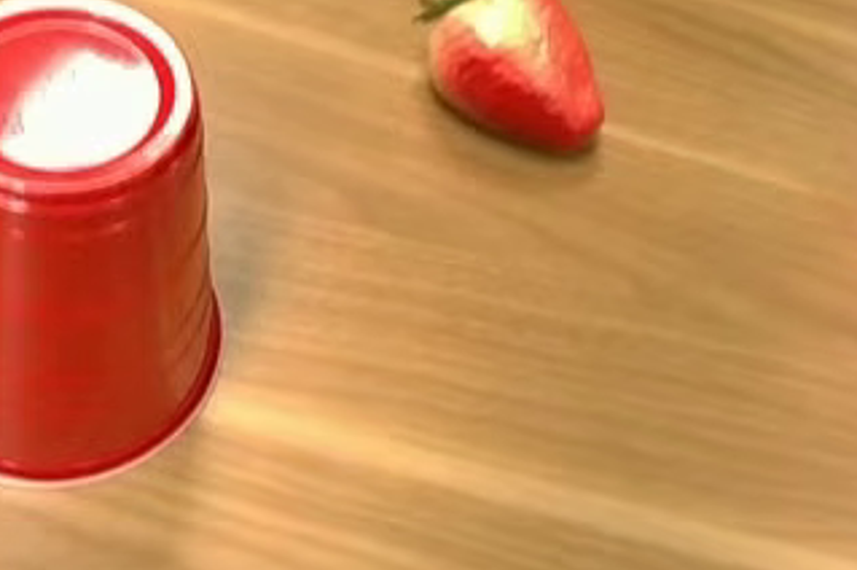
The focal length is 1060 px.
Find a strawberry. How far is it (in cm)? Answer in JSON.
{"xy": [517, 60], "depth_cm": 38.8}
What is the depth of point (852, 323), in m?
0.397
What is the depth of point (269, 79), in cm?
40.7
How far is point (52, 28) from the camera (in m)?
0.248
